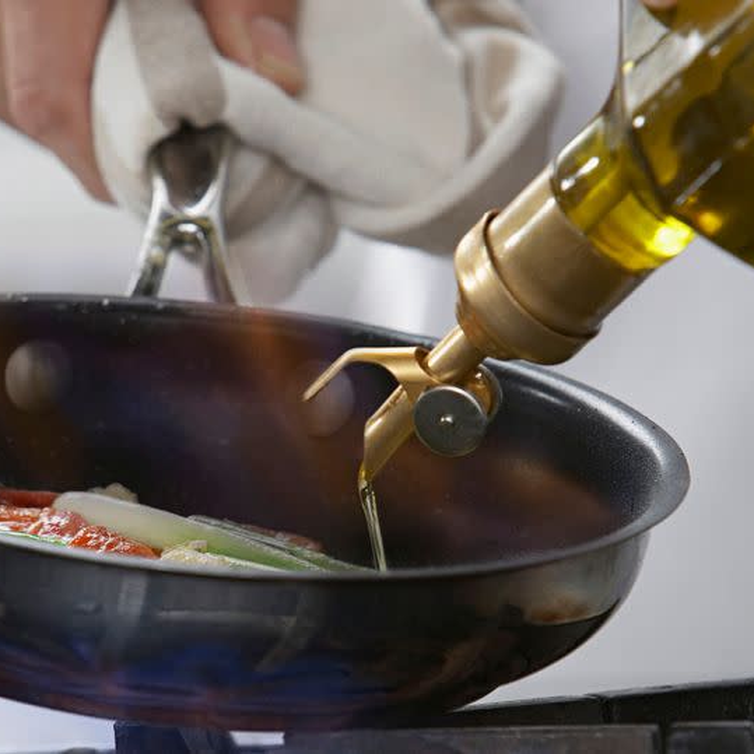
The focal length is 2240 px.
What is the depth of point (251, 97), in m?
0.678
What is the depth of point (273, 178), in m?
0.710
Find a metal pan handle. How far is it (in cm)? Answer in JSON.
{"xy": [189, 213], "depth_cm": 65.4}
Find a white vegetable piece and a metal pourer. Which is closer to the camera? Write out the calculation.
White vegetable piece: pixel (172, 529), depth ~ 56.4 cm
Metal pourer: pixel (494, 319), depth ~ 44.8 cm
Compare the depths: 44.8 < 56.4
Closer: metal pourer
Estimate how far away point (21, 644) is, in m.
0.452
